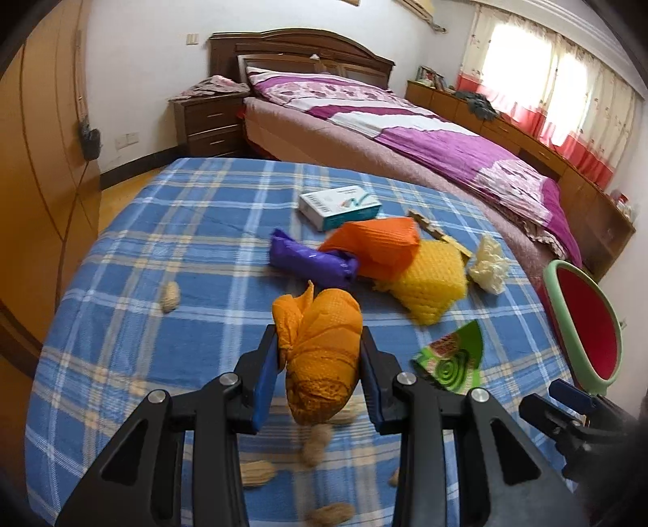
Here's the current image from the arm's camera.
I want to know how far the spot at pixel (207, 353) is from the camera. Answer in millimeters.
Roughly 155 mm.
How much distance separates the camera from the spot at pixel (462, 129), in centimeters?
The spot at pixel (462, 129) sits about 162.1 cm away.
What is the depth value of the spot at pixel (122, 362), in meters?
About 0.131 m.
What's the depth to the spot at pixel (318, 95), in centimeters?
That's 136.2 cm.
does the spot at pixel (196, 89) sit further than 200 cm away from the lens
no
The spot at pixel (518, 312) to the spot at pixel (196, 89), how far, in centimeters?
I'd say 184.0 cm.
